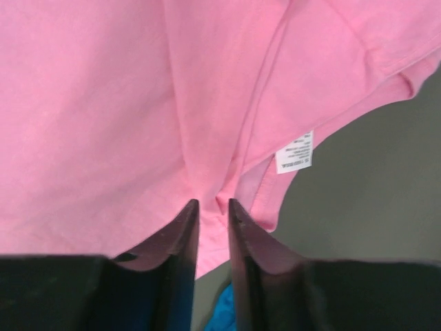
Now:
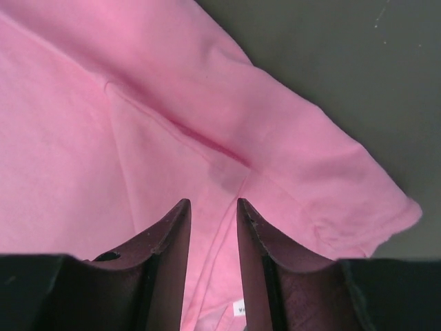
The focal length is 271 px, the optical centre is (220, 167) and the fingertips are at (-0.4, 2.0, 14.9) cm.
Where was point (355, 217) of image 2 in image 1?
[411, 29]
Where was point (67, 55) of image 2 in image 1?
out of view
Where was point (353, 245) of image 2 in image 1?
[407, 66]
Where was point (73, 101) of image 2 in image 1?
out of view
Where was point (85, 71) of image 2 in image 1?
out of view
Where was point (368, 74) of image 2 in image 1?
out of view
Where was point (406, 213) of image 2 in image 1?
out of view
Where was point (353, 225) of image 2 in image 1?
[409, 39]
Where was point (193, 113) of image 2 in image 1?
out of view
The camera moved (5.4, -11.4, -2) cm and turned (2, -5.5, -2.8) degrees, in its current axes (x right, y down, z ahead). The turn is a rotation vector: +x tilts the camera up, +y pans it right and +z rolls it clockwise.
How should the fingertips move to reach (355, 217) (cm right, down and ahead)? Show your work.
Same point in image 1: (411, 29)
Lens distortion: small
Without the rotation = (411, 29) rotated by (-2, 5.5, 2.8) degrees = (456, 41)
Shift in y = 41 - 217 = -176 px
Pixels from centre = 41 - 167 = -126 px
Depth = (focal length · move down - pixels from centre · move ahead) / shift = (271 · (-11.4) - (-126) · (-2)) / (-176) = (-3089.4 - 252) / (-176) = -3341.4 / (-176) = 19.0 cm
Right of the camera = (x - centre x) · depth / focal length = (355 - 220) · 19.0 / 271 = 9.5 cm
Down from the camera = (y - centre y) · depth / focal length = (217 - 167) · 19.0 / 271 = 3.5 cm
Offset = (right, down, depth) - fingertips = (9.5, 3.5, 19.0) - (-0.4, 2.0, 14.9) = (9.9, 1.5, 4.1) cm
Between the fingers? no
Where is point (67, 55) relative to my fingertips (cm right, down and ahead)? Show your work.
Same point in image 1: out of view, so can't triangulate
Estimated depth ≈ 17.0 cm
Right of the camera ≈ -9.8 cm
Down from the camera ≈ -7.1 cm
Offset = (right, down, depth) - fingertips = (-9.8, -7.1, 17.0) - (-0.4, 2.0, 14.9) = (-9.4, -9.1, 2.1) cm
Between the fingers? no
